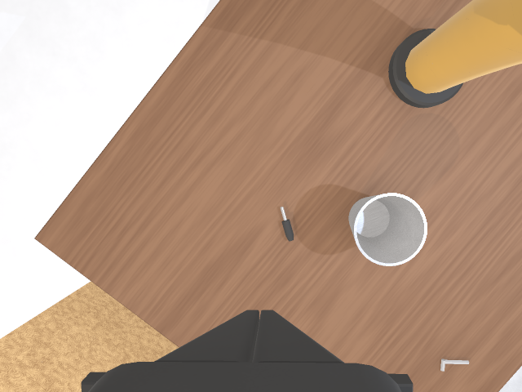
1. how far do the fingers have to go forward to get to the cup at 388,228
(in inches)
11.7 inches forward.
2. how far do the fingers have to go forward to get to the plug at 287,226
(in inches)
11.5 inches forward.
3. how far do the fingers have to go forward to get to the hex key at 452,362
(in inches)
11.9 inches forward.
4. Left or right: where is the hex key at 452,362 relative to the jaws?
It's right for the hex key at 452,362.
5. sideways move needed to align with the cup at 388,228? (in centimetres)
14.3 centimetres right.
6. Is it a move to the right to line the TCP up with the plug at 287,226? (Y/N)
Y
